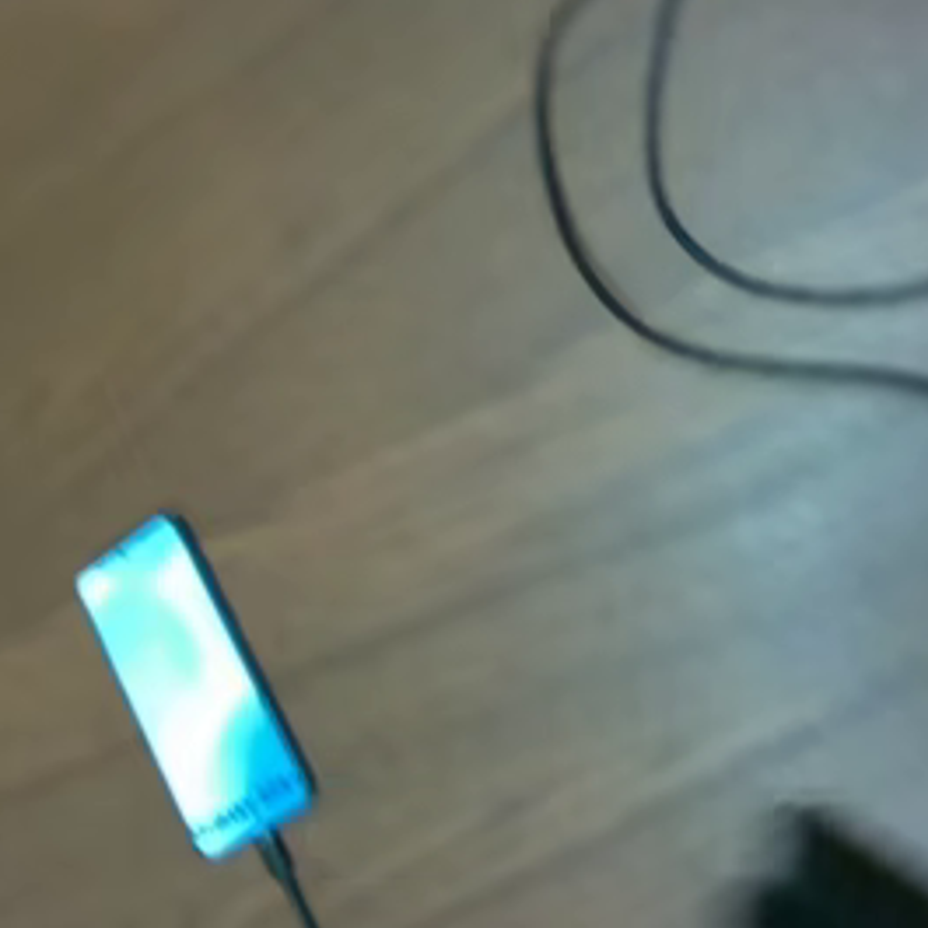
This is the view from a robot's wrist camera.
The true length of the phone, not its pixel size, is 159 mm.
